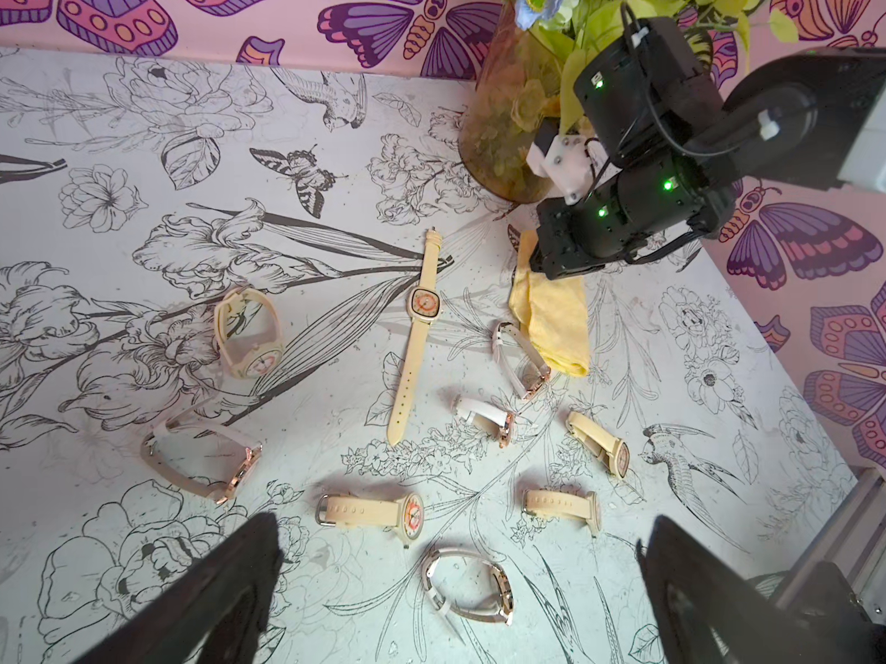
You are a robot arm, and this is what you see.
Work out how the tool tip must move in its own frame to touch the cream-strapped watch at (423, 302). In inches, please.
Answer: left 1.6 inches, down 2.4 inches and forward 11.0 inches
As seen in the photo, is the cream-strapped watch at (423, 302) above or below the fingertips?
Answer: above
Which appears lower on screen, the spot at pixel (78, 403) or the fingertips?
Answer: the fingertips
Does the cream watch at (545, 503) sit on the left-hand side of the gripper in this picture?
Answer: no
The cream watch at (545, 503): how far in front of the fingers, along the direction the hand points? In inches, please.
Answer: approx. 5.8 inches
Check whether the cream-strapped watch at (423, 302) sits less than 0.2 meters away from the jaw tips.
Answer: no
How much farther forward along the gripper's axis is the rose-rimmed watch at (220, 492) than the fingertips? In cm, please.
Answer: approx. 11.3 centimeters
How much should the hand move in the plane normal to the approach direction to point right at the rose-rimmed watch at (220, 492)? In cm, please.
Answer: left 16.2 centimeters and down 11.8 centimeters
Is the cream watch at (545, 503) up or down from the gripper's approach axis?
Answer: down
